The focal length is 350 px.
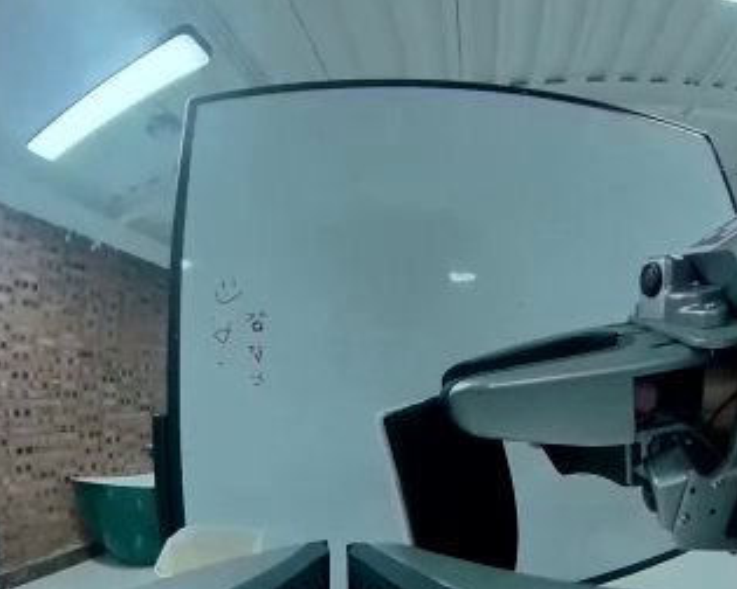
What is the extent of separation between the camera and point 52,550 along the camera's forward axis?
1395 mm

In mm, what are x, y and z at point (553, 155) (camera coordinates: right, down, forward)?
(332, -260, 606)

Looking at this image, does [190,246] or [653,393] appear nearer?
[653,393]

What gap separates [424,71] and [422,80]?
1.72 m

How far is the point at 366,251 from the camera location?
524 mm

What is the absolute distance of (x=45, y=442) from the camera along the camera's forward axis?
5.431ft

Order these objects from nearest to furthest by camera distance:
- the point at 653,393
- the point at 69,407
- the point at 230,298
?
1. the point at 653,393
2. the point at 230,298
3. the point at 69,407

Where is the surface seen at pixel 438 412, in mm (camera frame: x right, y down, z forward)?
(30, 49, 141)

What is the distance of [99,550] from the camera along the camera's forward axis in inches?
67.25

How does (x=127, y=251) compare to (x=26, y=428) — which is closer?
(x=26, y=428)

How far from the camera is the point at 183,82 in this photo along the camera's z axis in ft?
6.00

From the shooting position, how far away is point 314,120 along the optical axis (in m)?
0.59

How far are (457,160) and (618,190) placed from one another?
319mm

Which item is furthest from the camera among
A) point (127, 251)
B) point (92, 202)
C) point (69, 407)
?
point (127, 251)

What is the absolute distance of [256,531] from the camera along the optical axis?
396 mm

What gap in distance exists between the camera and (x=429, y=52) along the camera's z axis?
1.90 metres

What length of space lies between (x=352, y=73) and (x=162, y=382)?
2944 mm

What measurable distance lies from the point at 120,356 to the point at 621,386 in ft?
10.68

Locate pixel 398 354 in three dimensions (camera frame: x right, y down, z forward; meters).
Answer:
(0.043, 0.082, 0.483)

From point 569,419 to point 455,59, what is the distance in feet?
7.81

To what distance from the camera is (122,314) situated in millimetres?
2636

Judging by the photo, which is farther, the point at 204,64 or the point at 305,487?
the point at 204,64

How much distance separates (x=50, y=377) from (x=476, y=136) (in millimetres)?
2774
